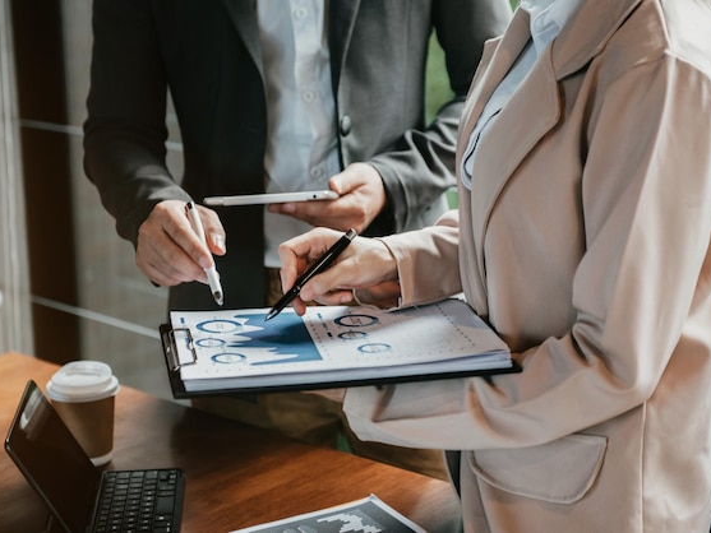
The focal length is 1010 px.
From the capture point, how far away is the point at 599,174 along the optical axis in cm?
93

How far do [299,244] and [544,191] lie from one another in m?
0.38

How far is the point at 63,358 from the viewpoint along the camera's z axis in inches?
115

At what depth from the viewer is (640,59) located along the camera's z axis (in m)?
0.91

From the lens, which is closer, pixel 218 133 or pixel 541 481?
pixel 541 481

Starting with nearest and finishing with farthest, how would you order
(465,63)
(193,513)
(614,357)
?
(614,357), (193,513), (465,63)

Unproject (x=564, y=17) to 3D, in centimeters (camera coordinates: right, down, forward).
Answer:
(22, -26, 105)

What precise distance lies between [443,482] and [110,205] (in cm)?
95

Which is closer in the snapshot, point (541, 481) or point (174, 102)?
point (541, 481)

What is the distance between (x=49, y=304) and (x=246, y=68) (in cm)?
135

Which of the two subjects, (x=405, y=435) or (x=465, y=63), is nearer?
(x=405, y=435)

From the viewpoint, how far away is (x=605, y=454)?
3.33 feet

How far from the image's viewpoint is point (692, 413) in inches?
40.5

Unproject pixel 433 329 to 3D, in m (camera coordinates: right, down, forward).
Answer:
(0.09, 0.07, 1.16)

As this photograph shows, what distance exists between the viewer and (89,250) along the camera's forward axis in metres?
2.76

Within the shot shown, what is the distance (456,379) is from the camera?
1.05 meters

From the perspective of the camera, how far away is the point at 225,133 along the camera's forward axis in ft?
6.18

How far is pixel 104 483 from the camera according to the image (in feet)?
4.46

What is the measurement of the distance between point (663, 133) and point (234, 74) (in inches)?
42.6

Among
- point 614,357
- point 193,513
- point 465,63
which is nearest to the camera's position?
point 614,357

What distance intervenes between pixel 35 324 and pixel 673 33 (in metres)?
2.38

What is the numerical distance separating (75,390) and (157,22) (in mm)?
761

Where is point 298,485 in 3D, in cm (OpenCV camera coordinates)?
(-8, 30, 137)
